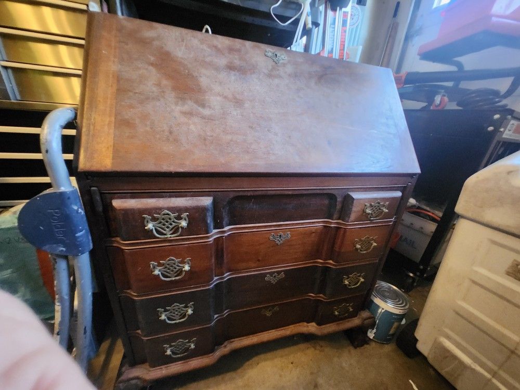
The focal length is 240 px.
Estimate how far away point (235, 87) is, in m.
0.652
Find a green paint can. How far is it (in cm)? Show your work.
Position in the image: (387, 311)
Endpoints: (382, 342), (390, 284)
Apparent size = √((390 − 382)² + (342 − 284)²) = 59 px
Actual size ≈ 23.0 cm
Distance from the camera = focal length × actual size / apparent size = 240 × 23.0 / 59 = 93.6 cm
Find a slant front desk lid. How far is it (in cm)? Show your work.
Position in the image: (230, 106)
Endpoints: (81, 88), (406, 129)
Apparent size = √((406 − 81)² + (129 − 88)²) = 328 px
Actual size ≈ 85.1 cm
Distance from the camera = focal length × actual size / apparent size = 240 × 85.1 / 328 = 62.3 cm
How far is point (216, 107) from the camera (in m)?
0.619
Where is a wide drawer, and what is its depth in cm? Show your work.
Position in the image: (241, 255)
Endpoints: (114, 272), (388, 234)
Apparent size = √((388 − 114)² + (272 − 234)²) = 277 px
Actual size ≈ 77.0 cm
Distance from the camera = focal length × actual size / apparent size = 240 × 77.0 / 277 = 66.7 cm
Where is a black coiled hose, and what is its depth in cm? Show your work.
Position in the image: (482, 99)
Endpoints: (457, 101), (503, 98)
Apparent size = √((503 − 457)² + (101 − 98)²) = 46 px
Actual size ≈ 20.1 cm
Distance from the camera = focal length × actual size / apparent size = 240 × 20.1 / 46 = 104.9 cm
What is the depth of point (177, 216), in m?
0.555
